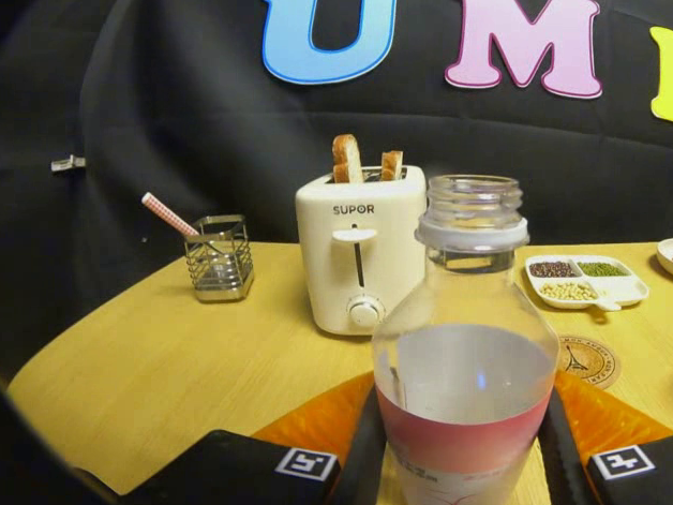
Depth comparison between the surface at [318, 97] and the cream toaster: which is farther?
surface at [318, 97]
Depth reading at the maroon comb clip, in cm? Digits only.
not in frame
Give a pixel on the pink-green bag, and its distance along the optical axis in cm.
no pink-green bag visible
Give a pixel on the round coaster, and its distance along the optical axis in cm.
[591, 359], 23.0cm
